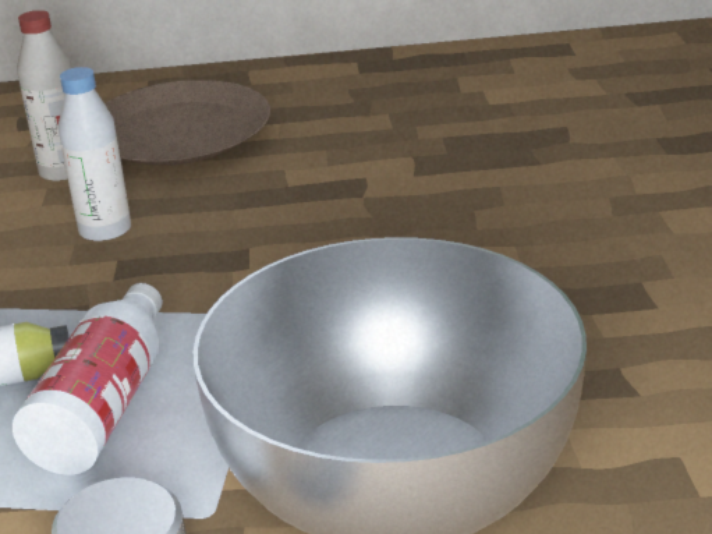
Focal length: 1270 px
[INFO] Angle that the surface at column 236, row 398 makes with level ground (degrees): 65
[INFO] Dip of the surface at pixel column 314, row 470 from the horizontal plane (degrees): 89
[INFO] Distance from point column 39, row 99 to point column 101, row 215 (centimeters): 16.0
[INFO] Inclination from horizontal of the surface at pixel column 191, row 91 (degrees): 34
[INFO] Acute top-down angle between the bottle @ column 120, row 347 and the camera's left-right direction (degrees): 78
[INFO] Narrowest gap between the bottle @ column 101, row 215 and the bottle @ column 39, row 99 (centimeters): 9.2
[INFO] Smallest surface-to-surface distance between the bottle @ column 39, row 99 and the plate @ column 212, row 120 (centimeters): 0.4
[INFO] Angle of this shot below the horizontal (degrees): 31
